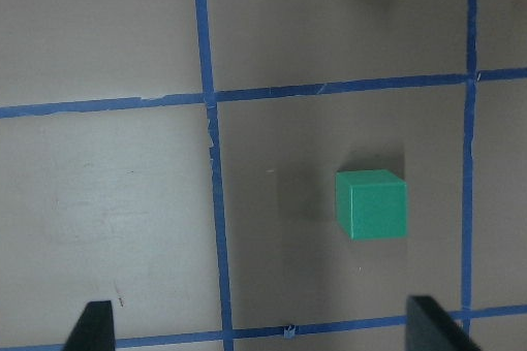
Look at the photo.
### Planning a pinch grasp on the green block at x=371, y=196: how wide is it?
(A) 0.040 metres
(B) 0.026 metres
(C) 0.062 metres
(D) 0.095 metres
C

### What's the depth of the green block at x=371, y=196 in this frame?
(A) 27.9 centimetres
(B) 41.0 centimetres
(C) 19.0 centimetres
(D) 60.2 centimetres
B

